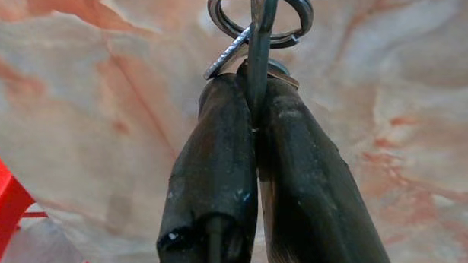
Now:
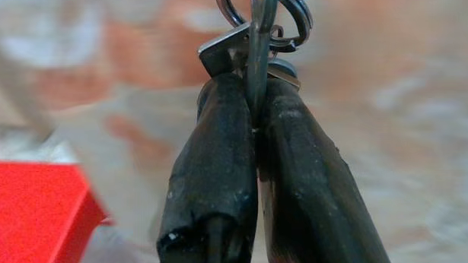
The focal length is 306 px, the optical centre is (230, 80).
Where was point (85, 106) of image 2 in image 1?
out of view
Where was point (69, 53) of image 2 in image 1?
out of view
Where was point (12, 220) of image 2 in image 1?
out of view
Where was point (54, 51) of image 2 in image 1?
out of view
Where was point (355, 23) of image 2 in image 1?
out of view
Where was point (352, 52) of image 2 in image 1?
out of view
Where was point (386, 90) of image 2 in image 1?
hidden
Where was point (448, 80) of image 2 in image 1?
hidden
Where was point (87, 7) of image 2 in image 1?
out of view
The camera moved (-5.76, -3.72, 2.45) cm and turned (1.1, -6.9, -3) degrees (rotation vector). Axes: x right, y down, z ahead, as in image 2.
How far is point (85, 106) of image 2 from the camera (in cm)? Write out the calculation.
Match in image 1: out of view, so can't triangulate
Depth by eye ≈ 17.4 cm
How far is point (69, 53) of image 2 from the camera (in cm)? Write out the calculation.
Match in image 1: out of view, so can't triangulate
Depth by eye ≈ 15.4 cm
